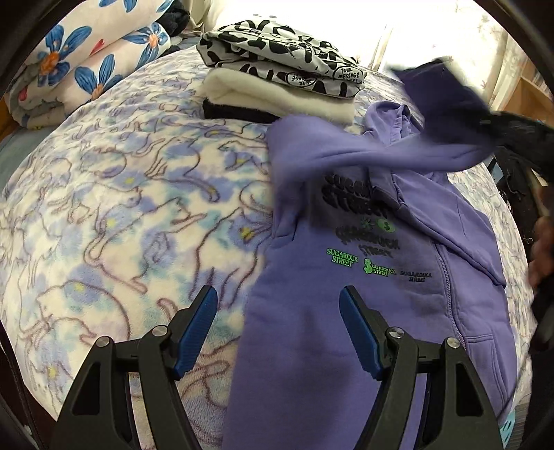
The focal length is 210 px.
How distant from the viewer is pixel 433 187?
307 mm

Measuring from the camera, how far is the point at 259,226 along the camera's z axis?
217 millimetres

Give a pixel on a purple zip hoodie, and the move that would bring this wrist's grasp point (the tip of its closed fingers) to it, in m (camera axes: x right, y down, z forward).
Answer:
(323, 323), offset (0.039, 0.036, 0.027)

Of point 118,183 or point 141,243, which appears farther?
point 118,183

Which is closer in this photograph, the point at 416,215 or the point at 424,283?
the point at 424,283

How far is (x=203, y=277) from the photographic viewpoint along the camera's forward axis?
0.575ft

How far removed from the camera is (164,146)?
261 mm

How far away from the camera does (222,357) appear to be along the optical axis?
137 millimetres

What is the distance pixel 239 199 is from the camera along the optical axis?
0.760 feet

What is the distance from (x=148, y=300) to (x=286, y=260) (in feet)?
0.405

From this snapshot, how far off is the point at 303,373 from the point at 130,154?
1.095 feet

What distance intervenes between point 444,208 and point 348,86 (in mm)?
274

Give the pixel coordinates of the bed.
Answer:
(121, 208)

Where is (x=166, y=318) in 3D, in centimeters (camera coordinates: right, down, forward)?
(-8.7, 6.6, 14.5)

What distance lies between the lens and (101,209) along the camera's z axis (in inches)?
7.29

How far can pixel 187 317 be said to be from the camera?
0.273ft

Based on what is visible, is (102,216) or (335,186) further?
(335,186)

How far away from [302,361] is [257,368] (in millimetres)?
34

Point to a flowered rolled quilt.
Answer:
(86, 62)

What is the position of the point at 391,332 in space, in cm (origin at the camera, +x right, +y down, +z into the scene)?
(4.6, 3.9, 7.0)
